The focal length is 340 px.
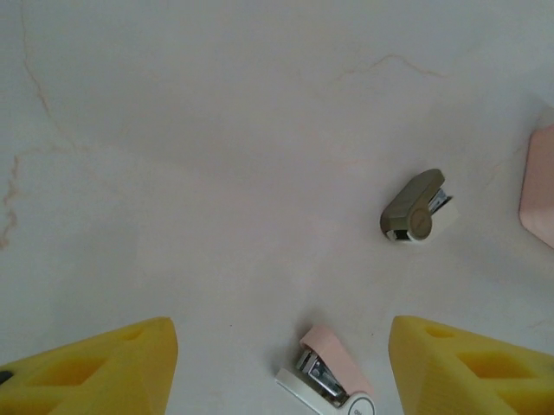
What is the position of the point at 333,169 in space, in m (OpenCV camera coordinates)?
(0.041, -0.027, 0.246)

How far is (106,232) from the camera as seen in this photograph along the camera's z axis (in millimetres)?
177

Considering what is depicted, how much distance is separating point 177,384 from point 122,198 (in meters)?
0.106

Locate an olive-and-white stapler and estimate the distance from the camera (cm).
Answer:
(417,207), 24.1 cm

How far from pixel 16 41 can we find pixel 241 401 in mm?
227

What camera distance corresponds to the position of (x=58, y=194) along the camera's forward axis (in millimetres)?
169

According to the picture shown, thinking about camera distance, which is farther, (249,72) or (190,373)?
(249,72)

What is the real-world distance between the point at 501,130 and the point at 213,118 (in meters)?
0.303

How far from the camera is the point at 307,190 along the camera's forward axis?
23.4cm

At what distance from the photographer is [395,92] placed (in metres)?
0.282

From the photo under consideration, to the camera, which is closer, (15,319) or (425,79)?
(15,319)

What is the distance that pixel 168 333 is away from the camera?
8.8 centimetres

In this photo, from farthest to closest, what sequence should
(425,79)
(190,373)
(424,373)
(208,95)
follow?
(425,79), (208,95), (190,373), (424,373)

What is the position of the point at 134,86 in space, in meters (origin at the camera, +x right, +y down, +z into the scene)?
(-0.081, -0.068, 0.191)

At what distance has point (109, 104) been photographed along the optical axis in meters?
0.184

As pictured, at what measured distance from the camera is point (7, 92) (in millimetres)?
164

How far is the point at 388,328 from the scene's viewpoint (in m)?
0.253

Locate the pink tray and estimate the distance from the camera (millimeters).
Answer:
[539,185], 332 millimeters

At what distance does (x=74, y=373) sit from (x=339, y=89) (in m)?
0.240
